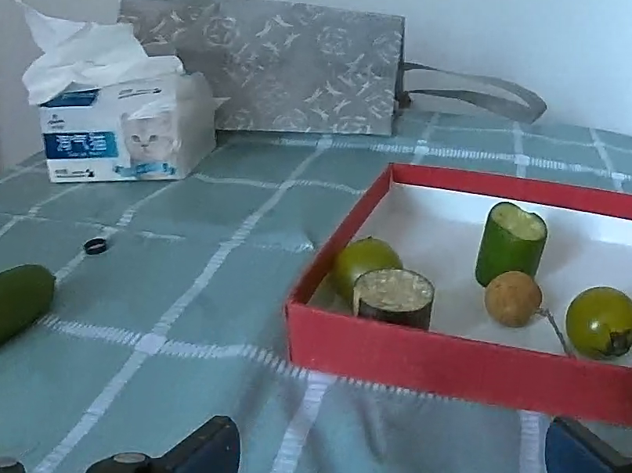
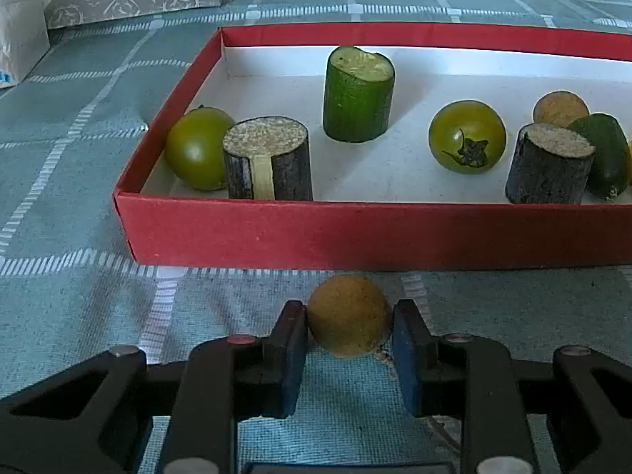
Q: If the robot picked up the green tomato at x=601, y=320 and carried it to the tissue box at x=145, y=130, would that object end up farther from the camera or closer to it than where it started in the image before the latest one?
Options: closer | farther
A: farther
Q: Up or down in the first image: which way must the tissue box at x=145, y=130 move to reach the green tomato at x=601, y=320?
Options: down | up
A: down
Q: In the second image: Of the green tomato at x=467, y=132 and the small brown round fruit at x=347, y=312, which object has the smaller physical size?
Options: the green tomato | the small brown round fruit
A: the small brown round fruit
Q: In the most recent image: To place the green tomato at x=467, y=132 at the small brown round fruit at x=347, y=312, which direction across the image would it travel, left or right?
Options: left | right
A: left
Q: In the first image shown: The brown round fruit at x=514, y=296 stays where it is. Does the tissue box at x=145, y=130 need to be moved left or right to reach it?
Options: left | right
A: right
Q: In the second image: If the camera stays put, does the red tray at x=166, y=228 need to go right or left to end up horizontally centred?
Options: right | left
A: right
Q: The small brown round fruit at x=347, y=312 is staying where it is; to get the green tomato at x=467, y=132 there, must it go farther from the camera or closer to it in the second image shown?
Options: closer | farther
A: closer
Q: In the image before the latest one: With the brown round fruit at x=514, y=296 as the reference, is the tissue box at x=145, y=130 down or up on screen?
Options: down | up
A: up
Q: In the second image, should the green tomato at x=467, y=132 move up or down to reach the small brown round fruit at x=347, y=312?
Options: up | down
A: down
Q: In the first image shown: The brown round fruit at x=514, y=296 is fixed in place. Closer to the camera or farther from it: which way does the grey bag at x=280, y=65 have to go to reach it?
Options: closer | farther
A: closer
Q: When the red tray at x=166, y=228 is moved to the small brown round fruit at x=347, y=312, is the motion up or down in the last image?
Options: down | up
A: down
